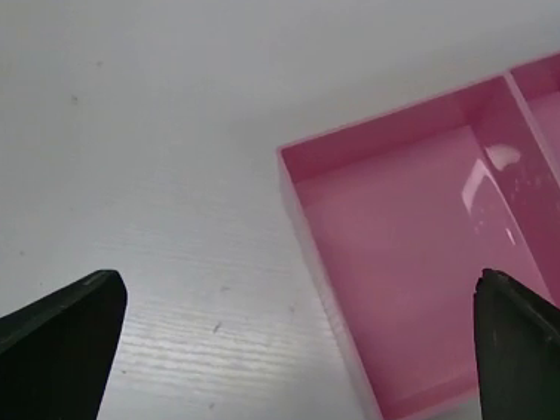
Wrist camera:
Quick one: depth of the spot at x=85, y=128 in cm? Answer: Approx. 41.6 cm
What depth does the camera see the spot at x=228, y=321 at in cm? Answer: Approx. 37.5 cm
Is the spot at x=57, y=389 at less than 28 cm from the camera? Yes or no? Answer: Yes
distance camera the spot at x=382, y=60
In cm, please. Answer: Approx. 42.8 cm
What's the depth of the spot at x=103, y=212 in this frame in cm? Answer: Approx. 39.8 cm
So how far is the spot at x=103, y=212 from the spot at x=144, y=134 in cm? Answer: Approx. 6.2 cm
